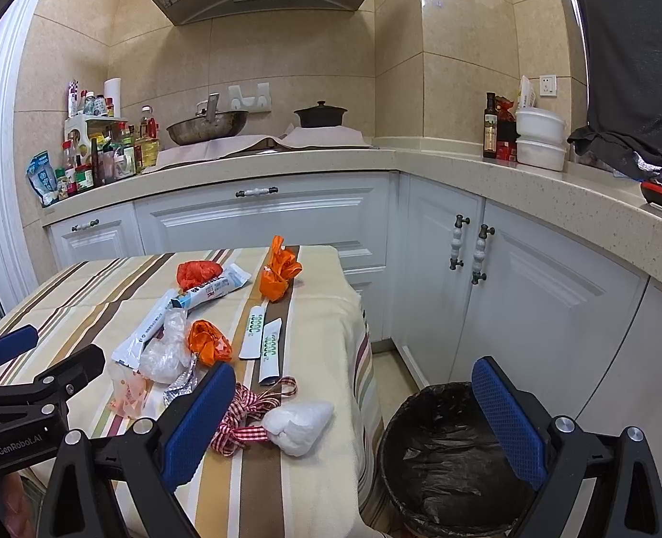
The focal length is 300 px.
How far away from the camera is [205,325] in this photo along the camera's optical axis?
0.279 metres

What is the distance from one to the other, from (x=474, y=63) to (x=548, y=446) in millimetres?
1158

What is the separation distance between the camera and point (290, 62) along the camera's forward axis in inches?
43.04

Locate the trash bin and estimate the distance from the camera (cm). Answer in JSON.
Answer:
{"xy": [450, 458], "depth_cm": 38.6}

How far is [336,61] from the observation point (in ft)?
3.692

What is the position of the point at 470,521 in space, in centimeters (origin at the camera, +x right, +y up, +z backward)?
(20.7, -38.8, -28.7)

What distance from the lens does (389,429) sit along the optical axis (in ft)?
1.243

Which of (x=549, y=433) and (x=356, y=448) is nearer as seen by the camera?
(x=549, y=433)

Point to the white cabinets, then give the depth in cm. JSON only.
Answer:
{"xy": [541, 295], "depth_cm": 36.4}

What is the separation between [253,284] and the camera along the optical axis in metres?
0.434

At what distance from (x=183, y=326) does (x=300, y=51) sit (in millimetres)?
1331

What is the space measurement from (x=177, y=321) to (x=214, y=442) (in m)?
0.134

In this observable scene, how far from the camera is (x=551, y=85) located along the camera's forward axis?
0.667m

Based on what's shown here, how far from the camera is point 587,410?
256 mm

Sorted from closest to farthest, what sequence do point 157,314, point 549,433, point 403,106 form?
point 549,433 → point 157,314 → point 403,106

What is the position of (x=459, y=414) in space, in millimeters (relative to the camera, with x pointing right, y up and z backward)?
(224, -255, -437)

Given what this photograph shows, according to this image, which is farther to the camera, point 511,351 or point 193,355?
point 511,351

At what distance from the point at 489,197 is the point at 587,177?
0.566 m

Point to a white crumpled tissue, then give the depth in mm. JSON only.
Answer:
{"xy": [301, 422], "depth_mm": 175}

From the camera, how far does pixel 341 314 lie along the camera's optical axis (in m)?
0.354
